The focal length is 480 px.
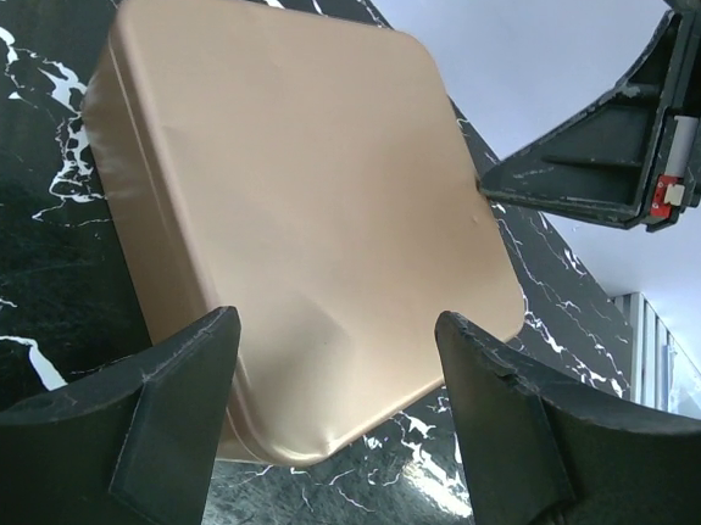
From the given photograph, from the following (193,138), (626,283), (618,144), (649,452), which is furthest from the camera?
(626,283)

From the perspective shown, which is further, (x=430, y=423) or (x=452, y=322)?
(x=430, y=423)

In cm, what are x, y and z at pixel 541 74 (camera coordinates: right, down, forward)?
(17.1, -16.7, 42.3)

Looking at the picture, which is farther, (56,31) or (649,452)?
(56,31)

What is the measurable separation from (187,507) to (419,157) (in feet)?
0.63

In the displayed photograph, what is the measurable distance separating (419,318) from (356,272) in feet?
0.13

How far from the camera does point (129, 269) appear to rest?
0.20m

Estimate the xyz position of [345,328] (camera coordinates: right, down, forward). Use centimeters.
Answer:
(-0.2, 2.5, 18.3)

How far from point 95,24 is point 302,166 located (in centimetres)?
13.2

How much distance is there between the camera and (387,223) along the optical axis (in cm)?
21.5

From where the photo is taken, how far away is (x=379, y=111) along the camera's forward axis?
234mm

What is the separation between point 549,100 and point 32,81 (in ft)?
1.32

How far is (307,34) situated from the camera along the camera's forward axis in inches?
8.55

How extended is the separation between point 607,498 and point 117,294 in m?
0.19

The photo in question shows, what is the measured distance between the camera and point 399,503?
0.26 meters

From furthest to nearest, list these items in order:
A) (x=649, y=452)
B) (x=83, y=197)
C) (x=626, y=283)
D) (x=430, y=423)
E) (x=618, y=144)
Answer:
(x=626, y=283), (x=430, y=423), (x=618, y=144), (x=83, y=197), (x=649, y=452)

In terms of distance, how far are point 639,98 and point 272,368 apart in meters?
0.21

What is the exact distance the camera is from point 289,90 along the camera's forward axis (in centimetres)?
20.0

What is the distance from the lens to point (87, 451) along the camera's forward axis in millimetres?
63

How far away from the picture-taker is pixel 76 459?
0.197 feet

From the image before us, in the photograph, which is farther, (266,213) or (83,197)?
(83,197)

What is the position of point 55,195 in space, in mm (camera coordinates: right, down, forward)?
(-121, -28, 192)

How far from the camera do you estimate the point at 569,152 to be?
246mm
